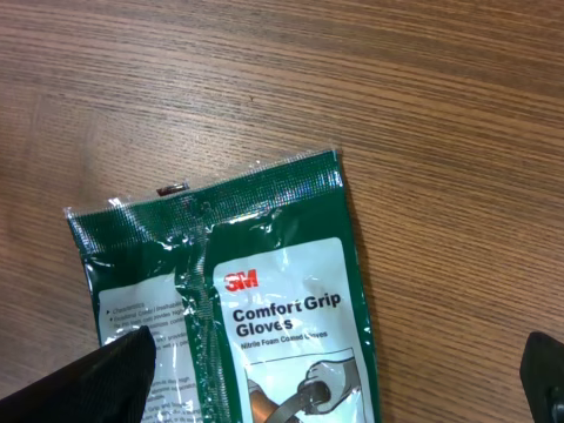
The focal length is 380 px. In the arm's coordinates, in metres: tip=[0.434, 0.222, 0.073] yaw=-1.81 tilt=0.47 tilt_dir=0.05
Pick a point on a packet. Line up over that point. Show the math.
Packet: at (220, 262)
Going straight down, the gripper lands at: (362, 294)
Gap right in the picture ≈ -0.065 m
Gap up in the picture ≈ 0.013 m
Picture right, in the arm's axes = (cos(yaw), sin(yaw)) = (cos(-1.81), sin(-1.81)) = (-0.237, -0.972)
Picture up, in the arm's axes = (-sin(yaw), cos(yaw)) = (0.972, -0.237)
Move = gap right * picture right + gap up * picture up = -0.065 * (-0.237, -0.972) + 0.013 * (0.972, -0.237) = (0.028, 0.060) m
New position = tip + move = (0.434, 0.222) + (0.028, 0.060) = (0.462, 0.282) m
Distance to move = sqrt(0.028^2 + 0.060^2) = 0.066 m
Lined up to begin with (within 0.02 m)? 0.066 >= 0.02, so no
